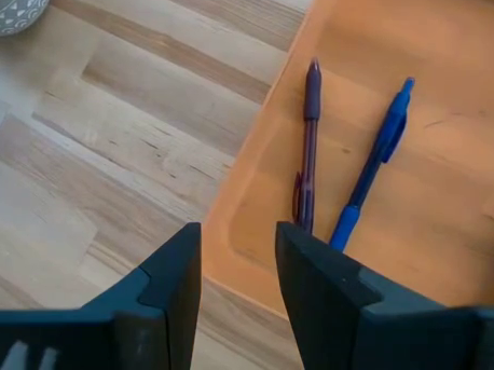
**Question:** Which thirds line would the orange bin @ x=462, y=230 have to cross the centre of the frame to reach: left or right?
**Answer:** Left.

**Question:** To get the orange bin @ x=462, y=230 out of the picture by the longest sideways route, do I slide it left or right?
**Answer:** Left.

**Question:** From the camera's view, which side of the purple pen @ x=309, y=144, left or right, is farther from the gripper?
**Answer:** Right.

